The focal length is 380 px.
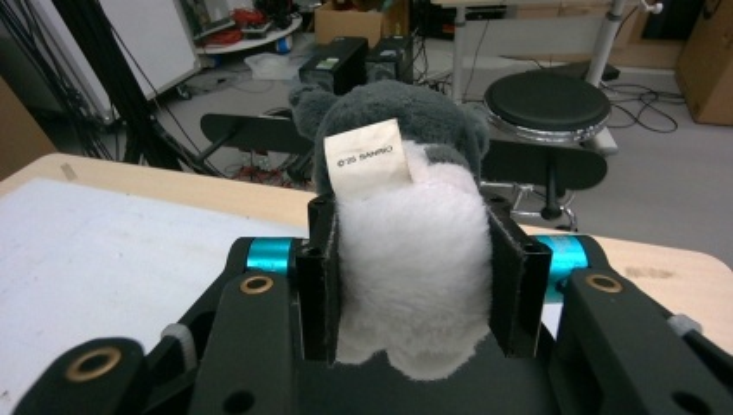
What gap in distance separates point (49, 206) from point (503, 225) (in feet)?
2.118

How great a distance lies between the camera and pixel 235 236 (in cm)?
44.1

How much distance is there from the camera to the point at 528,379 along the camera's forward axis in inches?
11.31

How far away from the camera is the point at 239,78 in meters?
2.542

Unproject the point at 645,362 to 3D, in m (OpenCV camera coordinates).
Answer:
(0.038, 0.021, 0.051)

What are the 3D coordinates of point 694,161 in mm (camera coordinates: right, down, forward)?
(1291, -178, 1467)

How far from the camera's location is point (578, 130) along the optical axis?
2.946 ft

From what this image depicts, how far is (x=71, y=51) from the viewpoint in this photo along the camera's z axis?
64.80 inches

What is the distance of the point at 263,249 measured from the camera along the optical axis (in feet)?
0.276

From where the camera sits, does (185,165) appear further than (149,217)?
Yes

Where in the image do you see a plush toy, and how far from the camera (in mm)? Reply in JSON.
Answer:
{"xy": [407, 260], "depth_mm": 85}

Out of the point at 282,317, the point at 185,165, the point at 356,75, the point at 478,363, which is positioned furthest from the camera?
the point at 356,75

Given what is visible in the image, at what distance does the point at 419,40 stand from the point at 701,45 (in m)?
1.514

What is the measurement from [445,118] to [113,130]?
232.9cm

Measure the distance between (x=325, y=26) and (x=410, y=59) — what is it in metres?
0.973

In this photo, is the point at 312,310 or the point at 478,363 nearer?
the point at 312,310

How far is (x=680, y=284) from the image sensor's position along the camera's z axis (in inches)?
14.14

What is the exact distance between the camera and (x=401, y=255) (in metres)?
0.086

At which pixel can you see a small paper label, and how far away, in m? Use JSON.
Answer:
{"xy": [367, 156], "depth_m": 0.094}
